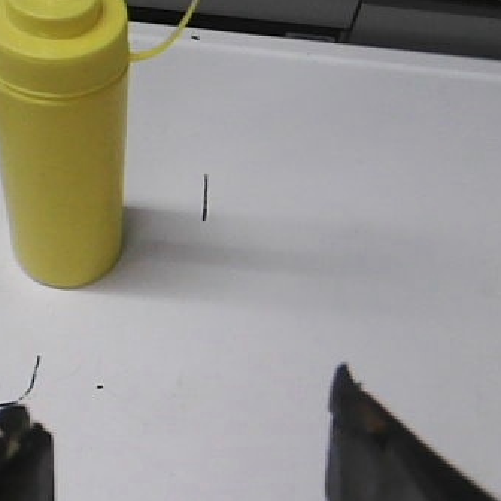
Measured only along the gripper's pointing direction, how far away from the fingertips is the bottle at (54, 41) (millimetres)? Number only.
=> 200
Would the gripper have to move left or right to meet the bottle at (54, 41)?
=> left
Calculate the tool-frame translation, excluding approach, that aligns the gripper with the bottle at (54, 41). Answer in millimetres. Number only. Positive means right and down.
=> (-50, -47)
